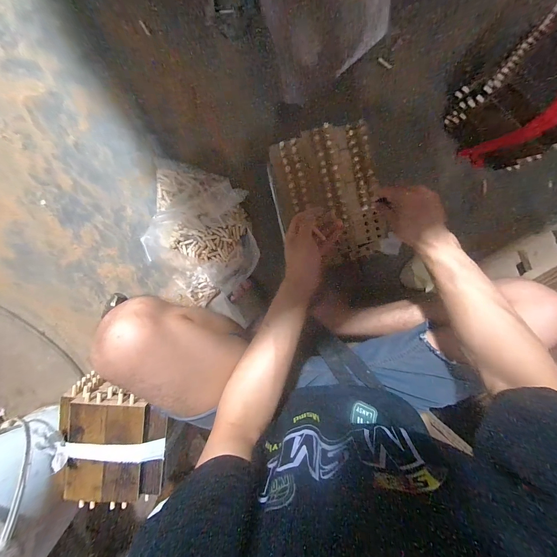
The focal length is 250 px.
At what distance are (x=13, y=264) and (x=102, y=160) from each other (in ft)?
1.31

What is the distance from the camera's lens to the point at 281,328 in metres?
0.38

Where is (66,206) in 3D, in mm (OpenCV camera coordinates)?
(-560, -190, 666)

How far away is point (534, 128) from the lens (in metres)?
0.58

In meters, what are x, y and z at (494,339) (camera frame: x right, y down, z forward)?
(0.276, 0.078, 0.322)

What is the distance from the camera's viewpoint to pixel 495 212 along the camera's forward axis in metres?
0.71

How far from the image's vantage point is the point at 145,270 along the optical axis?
697 millimetres

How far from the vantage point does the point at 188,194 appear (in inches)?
25.32

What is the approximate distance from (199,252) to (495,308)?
618mm

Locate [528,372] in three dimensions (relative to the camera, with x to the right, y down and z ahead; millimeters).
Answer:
(291, 110, 294)

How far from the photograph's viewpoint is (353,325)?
0.55 meters

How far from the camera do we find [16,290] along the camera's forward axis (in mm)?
707

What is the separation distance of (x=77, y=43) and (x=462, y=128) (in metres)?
1.03

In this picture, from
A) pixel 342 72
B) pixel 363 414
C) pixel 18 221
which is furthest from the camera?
pixel 18 221

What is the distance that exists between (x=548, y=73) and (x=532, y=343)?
60.7cm

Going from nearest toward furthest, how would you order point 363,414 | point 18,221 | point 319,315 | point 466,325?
point 466,325, point 363,414, point 319,315, point 18,221

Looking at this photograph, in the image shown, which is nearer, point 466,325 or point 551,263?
point 466,325

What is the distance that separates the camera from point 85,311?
712 mm

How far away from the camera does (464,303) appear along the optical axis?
35.0 centimetres

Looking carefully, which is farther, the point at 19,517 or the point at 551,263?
the point at 551,263

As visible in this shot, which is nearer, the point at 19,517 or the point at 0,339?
the point at 19,517

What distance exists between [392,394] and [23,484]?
2.234ft

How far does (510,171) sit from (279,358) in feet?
2.56
